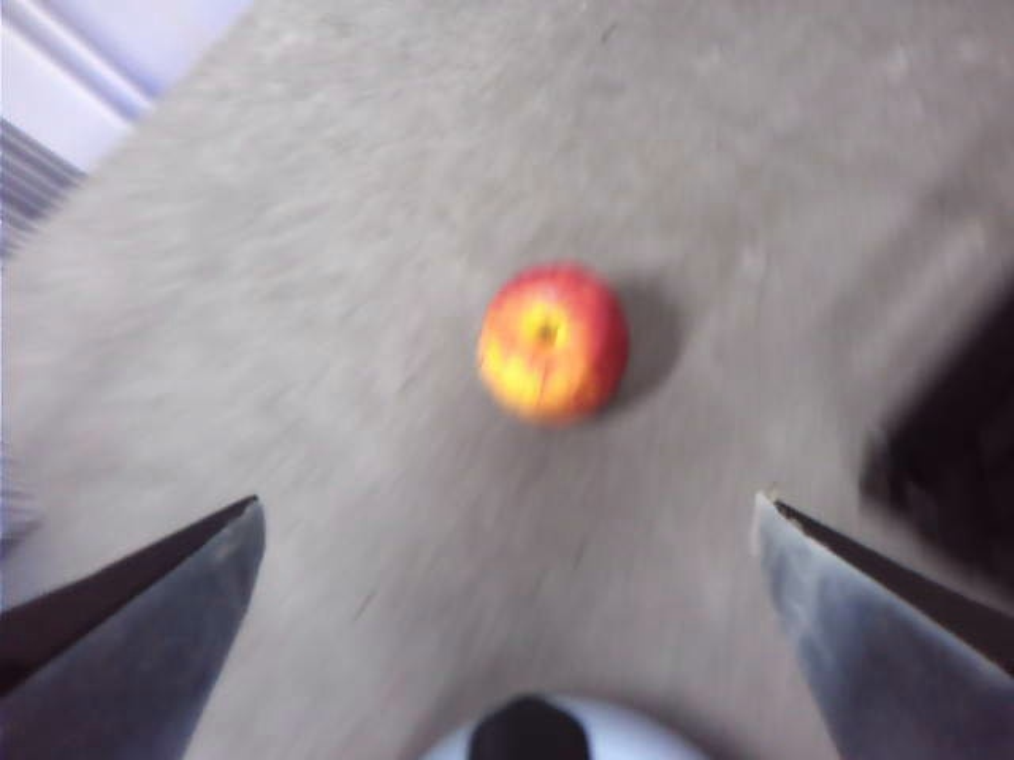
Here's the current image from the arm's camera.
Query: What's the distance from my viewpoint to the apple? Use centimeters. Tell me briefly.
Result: Around 32.3 cm.
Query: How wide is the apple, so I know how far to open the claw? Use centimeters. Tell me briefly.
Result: That'd be about 7.1 cm.
